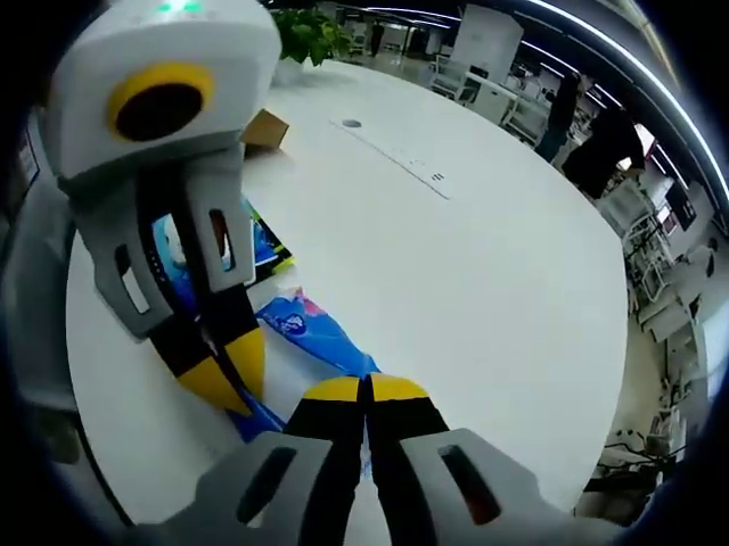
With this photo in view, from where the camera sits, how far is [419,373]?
0.180 meters

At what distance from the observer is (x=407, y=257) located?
0.804 ft

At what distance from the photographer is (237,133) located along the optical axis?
2.78 inches

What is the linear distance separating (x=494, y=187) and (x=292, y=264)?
366mm

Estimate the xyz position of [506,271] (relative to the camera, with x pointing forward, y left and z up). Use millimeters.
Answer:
(259, -172, -3)

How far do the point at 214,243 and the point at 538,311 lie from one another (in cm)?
31.6

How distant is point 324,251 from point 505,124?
10.001 ft

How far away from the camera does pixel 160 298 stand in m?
0.069

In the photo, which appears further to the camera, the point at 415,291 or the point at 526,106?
the point at 526,106

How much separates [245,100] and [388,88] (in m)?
0.852

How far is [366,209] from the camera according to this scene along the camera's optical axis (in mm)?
276

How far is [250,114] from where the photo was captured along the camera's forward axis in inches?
2.38

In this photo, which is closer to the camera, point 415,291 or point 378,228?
point 415,291

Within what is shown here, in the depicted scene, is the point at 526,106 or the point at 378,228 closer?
the point at 378,228

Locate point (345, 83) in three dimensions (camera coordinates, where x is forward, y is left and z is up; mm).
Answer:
(628, 67, 626)

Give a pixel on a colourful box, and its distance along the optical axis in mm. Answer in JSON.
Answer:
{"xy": [260, 245], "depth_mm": 182}

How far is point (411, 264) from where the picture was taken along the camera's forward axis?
241 mm

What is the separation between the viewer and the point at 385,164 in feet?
1.118
